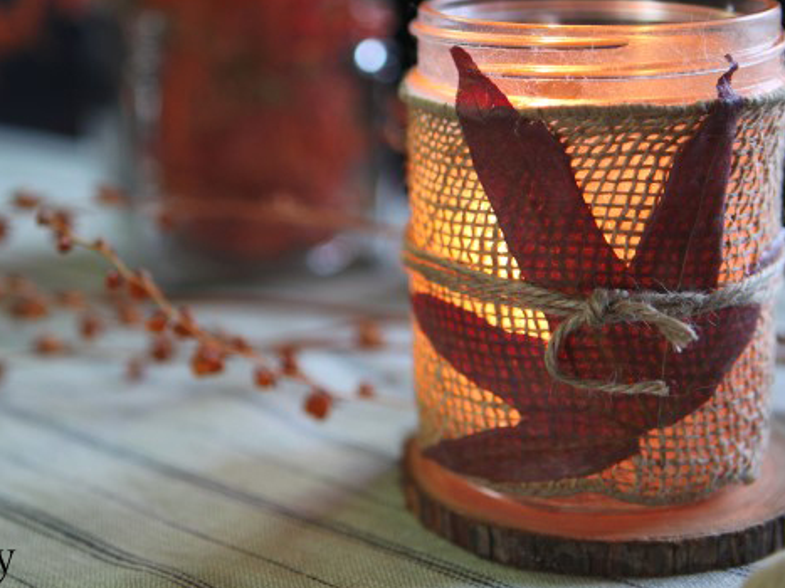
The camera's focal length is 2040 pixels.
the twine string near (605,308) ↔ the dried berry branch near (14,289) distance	198 mm
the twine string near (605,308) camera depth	444 mm
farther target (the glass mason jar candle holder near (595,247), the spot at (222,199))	the spot at (222,199)
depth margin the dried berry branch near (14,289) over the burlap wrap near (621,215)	130 mm
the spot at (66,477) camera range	535 mm
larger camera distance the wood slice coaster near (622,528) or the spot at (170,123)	the spot at (170,123)
